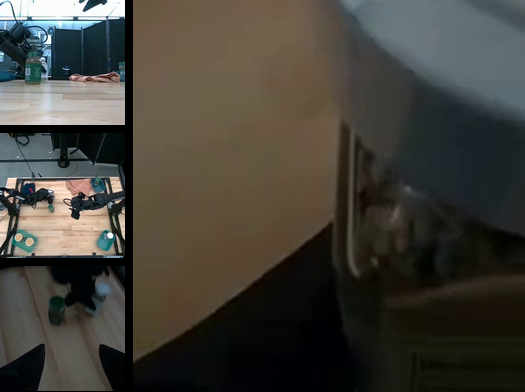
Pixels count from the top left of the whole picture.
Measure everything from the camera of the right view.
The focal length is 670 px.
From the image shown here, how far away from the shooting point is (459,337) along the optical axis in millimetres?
62

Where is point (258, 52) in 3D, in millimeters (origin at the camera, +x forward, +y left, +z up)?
(178, 18, 38)

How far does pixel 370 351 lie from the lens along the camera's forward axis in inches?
2.84

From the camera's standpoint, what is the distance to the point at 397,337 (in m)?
0.064

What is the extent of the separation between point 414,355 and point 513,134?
3.4 cm

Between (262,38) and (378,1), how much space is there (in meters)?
0.142

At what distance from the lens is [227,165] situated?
16.0cm

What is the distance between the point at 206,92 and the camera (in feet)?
0.558

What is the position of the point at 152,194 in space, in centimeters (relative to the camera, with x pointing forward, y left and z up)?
(15.5, 3.8, 0.1)

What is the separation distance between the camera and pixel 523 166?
42 millimetres

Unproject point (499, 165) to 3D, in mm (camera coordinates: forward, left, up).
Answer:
(43, -11, 2)

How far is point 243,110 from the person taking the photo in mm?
168

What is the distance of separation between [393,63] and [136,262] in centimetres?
11.5

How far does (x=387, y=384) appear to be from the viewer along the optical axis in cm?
7.9

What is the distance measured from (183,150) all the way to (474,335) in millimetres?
112

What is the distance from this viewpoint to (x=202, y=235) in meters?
0.151

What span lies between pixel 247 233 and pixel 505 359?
9.2 cm

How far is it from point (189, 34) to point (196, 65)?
0.011 m
